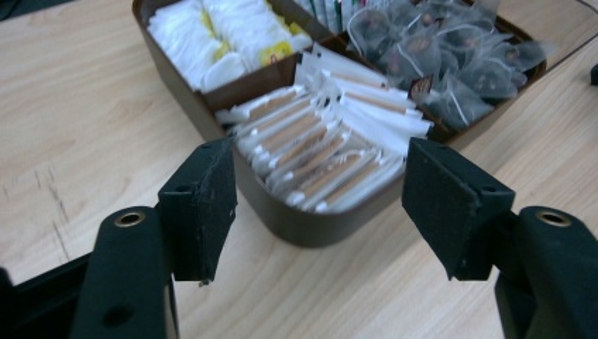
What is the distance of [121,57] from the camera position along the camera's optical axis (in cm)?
29.4

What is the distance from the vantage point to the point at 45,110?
10.10 inches

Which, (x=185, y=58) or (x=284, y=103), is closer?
(x=284, y=103)

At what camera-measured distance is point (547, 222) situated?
68 mm

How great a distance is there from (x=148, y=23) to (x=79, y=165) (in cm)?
12.9

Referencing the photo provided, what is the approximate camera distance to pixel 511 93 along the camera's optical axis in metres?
0.211

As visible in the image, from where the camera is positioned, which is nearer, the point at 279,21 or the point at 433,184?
the point at 433,184

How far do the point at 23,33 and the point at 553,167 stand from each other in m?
0.510

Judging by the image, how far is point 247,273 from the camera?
200 mm

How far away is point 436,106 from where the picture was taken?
0.687 feet

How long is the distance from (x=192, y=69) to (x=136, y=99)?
0.070 m

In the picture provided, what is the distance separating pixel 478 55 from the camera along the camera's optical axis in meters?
0.228

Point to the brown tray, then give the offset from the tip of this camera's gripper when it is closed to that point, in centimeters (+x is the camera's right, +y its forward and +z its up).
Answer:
[282, 218], offset (-1.9, 6.5, -2.6)

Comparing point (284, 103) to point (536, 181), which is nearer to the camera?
point (284, 103)

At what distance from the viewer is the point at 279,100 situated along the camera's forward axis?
0.212m

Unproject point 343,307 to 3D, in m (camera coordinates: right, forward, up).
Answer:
(0.028, 0.194, -0.087)

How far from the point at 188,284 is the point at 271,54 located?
0.187 m

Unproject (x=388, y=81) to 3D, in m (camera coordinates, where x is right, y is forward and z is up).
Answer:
(0.064, 0.220, 0.064)
